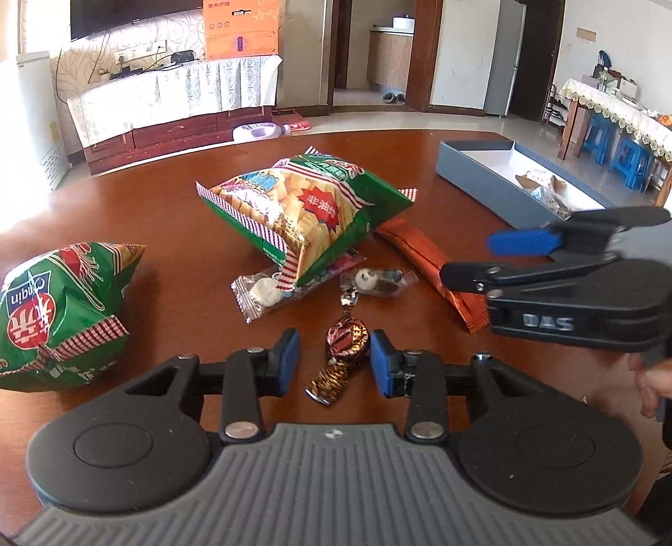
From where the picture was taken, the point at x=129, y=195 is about 30 centimetres away.
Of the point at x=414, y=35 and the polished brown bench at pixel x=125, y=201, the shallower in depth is the polished brown bench at pixel x=125, y=201.
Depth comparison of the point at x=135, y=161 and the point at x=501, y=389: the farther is the point at x=135, y=161.
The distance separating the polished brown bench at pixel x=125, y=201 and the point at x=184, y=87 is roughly 149 centimetres.
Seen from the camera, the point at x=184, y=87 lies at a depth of 135 centimetres.
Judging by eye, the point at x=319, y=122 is 206 centimetres from the camera.
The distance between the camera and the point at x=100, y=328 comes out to 10 centimetres.
